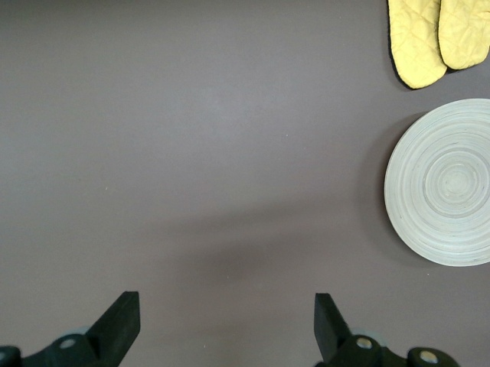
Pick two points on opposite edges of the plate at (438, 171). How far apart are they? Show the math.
True size: about 27.7 cm
Edge pixels: (437, 108), (437, 262)
Size in pixels = 262 - 108 = 154 px
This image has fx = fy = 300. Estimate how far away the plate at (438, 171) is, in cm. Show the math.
Depth = focal length * true size / size in pixels = 300 * 27.7 / 154 = 54.0 cm
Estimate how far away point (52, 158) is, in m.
0.531
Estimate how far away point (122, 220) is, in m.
0.546
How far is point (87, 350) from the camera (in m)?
0.100
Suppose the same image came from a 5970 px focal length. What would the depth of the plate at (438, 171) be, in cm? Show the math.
Depth = focal length * true size / size in pixels = 5970 * 27.7 / 154 = 1073.8 cm
